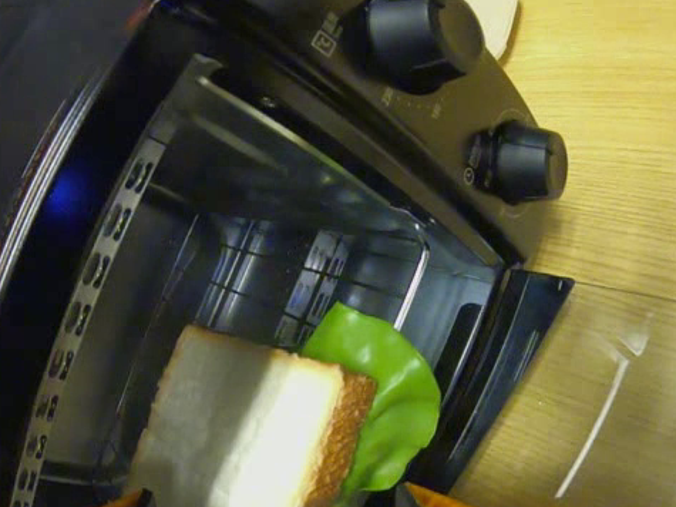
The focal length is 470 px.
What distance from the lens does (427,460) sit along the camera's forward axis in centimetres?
16.1

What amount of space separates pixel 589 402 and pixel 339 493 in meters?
0.109

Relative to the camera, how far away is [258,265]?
0.895 feet

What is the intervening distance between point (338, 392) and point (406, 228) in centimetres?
7.6

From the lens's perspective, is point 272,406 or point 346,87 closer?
point 346,87

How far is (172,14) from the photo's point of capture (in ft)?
0.243

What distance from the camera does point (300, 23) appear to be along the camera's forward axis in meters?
0.085

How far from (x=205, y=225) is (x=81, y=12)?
380mm

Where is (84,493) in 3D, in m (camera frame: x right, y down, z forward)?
(-0.159, 0.175, 0.228)

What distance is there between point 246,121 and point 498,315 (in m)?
0.121

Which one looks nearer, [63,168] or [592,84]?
[63,168]

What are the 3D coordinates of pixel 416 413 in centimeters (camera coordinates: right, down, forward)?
(2.6, 5.6, 13.5)

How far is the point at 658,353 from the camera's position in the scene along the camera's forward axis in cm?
14.8

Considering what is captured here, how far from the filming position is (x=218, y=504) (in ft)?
0.399

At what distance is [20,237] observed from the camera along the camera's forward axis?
6.5 cm

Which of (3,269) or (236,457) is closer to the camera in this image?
(3,269)

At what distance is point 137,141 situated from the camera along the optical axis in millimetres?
77

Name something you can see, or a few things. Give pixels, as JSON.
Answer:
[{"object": "open toaster oven", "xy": [252, 194]}]
